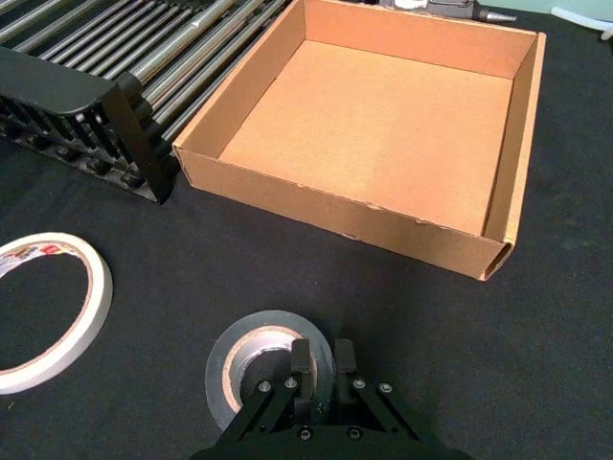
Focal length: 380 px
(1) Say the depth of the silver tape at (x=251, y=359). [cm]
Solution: 18.9
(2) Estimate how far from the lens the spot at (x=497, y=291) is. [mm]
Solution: 210
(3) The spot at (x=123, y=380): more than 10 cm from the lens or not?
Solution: Yep
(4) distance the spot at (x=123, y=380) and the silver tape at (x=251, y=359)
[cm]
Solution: 6.8
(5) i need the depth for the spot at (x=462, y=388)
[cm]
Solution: 18.3
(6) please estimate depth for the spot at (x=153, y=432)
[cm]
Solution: 17.9
